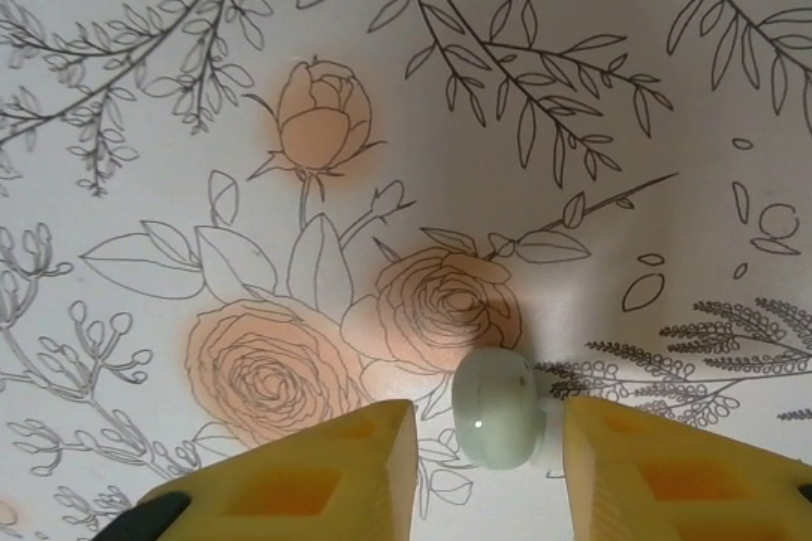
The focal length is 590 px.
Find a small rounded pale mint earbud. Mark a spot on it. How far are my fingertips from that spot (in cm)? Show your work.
Where the fingertips would meet: at (490, 425), depth ≈ 9.3 cm
Small rounded pale mint earbud: at (510, 428), depth ≈ 9.5 cm
Ahead = object depth - fingertip depth = 9.5 - 9.3 = 0.2 cm
Right of the fingertips ≈ 0.3 cm
Down from the fingertips ≈ 0.1 cm
Straight-line distance = √(ahead² + right² + down²) = √(0.2² + 0.3² + 0.1²) = 0.4 cm
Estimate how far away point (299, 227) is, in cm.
10.3
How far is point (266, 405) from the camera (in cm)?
12.0
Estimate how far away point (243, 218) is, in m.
0.104
